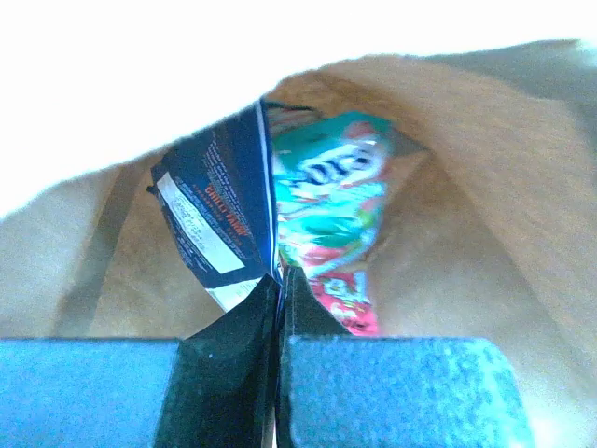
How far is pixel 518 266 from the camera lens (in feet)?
0.717

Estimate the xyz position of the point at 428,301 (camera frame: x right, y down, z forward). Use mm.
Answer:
(96, 55, 275)

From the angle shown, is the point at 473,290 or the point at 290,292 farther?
the point at 473,290

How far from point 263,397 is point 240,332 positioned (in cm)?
1.8

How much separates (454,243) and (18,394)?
0.278 metres

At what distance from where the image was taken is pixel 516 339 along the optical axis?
20.5 cm

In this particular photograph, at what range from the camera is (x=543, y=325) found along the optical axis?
0.196m

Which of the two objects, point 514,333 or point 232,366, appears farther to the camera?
point 514,333

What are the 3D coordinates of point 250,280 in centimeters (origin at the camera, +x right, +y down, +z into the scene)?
(-2.0, 2.0, 14.5)

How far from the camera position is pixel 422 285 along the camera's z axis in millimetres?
289

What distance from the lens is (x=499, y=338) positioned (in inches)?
8.40

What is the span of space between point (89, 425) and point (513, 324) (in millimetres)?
232

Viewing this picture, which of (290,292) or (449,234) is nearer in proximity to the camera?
(290,292)

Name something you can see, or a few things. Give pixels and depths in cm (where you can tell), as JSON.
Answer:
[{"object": "teal-red packet", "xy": [336, 200]}, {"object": "dark blue packet", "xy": [219, 210], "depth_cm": 14.5}, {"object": "bag", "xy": [485, 187]}]

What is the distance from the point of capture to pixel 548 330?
192 mm

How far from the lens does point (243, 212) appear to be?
13.5 cm

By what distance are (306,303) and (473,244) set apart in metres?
0.196

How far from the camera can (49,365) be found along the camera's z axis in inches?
1.25
